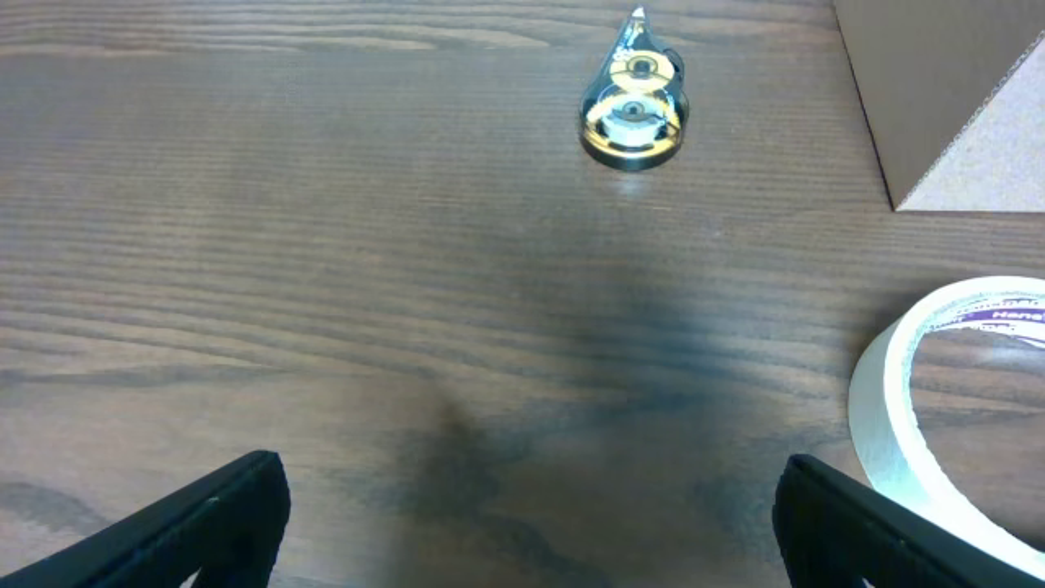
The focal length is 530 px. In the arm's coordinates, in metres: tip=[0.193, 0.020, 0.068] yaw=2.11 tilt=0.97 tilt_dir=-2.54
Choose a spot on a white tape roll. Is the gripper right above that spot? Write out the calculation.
White tape roll: at (996, 304)
Where the gripper would land: (546, 527)
Gap right in the image ~ 0.146 m
Gap up in the image ~ 0.062 m
Image right, in the arm's axes = (cos(yaw), sin(yaw)) = (cos(2.11), sin(2.11)) = (-0.513, 0.858)
Image up, in the arm's axes = (-sin(yaw), cos(yaw)) = (-0.858, -0.513)
Move = gap right * image right + gap up * image up = 0.146 * (-0.513, 0.858) + 0.062 * (-0.858, -0.513) = (-0.128, 0.093) m
New position = tip + move = (0.193, 0.020) + (-0.128, 0.093) = (0.065, 0.113) m
Distance to move = sqrt((-0.128)**2 + 0.093**2) = 0.158 m
Lined up (within 0.02 m)? 0.158 >= 0.02, so no
